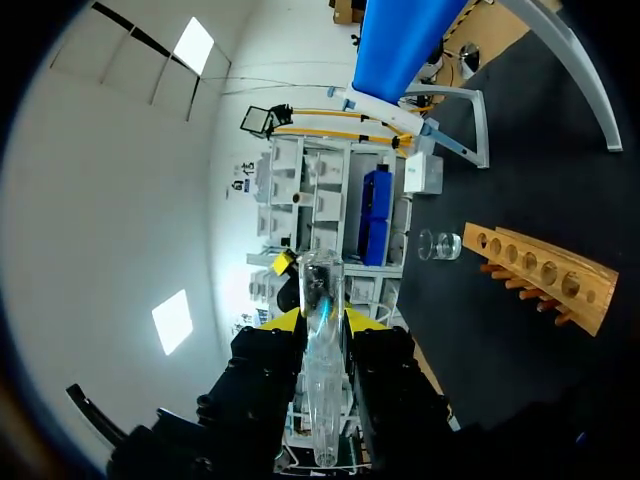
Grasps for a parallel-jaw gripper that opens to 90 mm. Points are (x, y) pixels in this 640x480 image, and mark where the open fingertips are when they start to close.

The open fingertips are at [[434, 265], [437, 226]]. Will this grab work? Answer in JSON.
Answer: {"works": true}

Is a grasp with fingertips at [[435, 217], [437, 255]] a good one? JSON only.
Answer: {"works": false, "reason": "finger_hits_object"}

